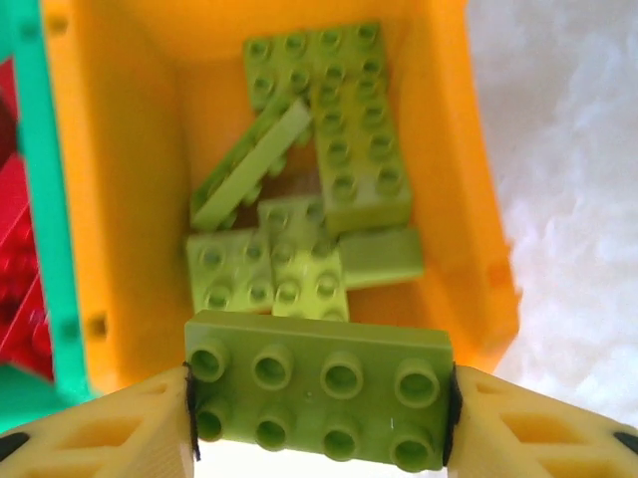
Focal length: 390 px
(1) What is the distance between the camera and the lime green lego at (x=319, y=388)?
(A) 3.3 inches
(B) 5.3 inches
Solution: (A)
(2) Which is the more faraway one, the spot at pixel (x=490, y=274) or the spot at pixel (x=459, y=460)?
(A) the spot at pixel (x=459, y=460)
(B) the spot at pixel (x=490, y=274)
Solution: (B)
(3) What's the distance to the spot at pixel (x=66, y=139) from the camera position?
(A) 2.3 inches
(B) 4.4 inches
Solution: (B)
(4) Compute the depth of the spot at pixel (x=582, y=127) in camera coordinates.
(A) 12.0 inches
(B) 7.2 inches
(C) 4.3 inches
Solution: (B)
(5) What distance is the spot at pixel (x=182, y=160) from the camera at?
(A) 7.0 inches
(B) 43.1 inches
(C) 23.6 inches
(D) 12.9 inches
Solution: (A)
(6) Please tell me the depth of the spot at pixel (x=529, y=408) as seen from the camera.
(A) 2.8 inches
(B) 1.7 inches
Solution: (A)
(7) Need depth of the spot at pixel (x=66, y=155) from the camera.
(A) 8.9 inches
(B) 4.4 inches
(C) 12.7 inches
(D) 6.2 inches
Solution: (B)
